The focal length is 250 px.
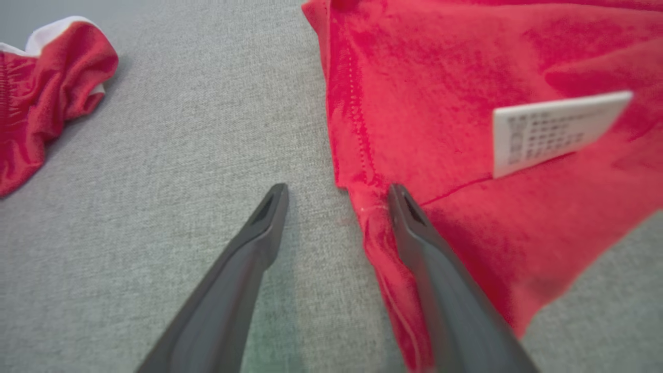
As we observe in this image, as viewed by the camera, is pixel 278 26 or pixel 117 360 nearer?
pixel 117 360

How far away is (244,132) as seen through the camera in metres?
0.122

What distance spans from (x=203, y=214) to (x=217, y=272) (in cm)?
4.8

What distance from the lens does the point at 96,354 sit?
89mm

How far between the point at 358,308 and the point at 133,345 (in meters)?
0.083

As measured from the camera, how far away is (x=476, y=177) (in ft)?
0.311

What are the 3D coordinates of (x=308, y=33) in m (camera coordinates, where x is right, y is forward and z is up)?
(-0.013, 0.151, 0.087)

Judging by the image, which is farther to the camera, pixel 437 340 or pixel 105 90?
pixel 105 90

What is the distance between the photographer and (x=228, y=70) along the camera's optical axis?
0.478 ft

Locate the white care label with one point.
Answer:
[559,132]

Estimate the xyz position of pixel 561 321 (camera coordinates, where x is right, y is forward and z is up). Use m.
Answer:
(0.071, 0.074, -0.044)

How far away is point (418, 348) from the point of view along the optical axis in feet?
0.243

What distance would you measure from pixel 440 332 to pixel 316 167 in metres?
0.071

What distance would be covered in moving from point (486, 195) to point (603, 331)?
0.052 metres

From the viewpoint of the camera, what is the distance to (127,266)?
0.333 feet

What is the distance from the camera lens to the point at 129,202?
11.5 cm

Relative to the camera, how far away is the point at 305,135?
11.6cm

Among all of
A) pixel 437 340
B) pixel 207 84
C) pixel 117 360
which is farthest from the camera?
pixel 207 84
